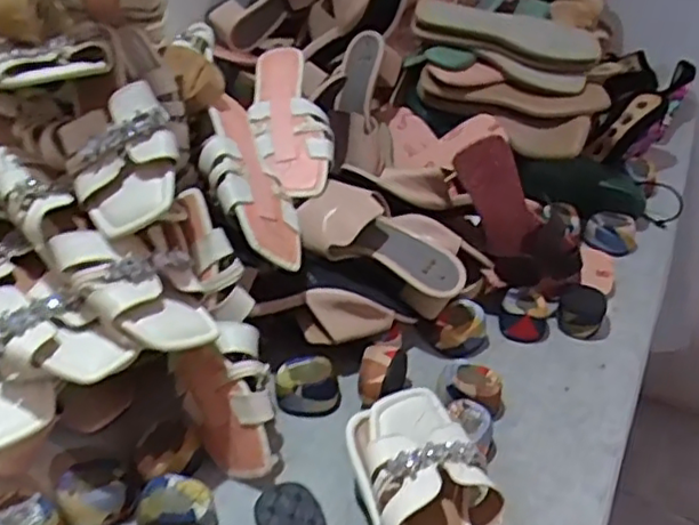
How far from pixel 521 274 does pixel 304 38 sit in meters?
0.465

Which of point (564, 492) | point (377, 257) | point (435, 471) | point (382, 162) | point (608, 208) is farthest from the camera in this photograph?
point (608, 208)

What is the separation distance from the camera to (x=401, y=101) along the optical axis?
37.20 inches

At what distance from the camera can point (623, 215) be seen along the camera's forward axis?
36.80 inches

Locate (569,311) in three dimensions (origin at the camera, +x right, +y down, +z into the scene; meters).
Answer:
(0.242, 0.053, 0.777)

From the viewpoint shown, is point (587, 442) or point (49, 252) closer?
point (49, 252)

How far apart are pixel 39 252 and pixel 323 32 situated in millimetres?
510

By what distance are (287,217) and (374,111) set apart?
0.978 ft

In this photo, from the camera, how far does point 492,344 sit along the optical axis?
0.793 m

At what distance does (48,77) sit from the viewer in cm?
56.8

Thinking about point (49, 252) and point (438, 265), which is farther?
point (438, 265)

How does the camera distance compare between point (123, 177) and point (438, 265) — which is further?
point (438, 265)

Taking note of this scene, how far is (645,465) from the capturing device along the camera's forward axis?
4.976ft

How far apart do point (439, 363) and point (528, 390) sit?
3.72 inches

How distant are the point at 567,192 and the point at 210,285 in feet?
1.689

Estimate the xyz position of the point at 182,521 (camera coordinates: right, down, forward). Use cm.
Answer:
(-13.2, 20.4, 55.7)

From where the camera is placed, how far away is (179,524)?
557 millimetres

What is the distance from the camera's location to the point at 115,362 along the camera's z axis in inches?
21.10

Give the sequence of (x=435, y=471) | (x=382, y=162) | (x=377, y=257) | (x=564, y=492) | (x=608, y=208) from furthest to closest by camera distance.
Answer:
(x=608, y=208), (x=382, y=162), (x=377, y=257), (x=564, y=492), (x=435, y=471)

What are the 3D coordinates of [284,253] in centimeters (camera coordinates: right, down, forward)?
(-6.0, -0.8, 66.2)

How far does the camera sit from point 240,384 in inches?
23.36

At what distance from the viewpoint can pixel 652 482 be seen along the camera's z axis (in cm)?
150.5

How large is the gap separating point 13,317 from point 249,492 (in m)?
0.241
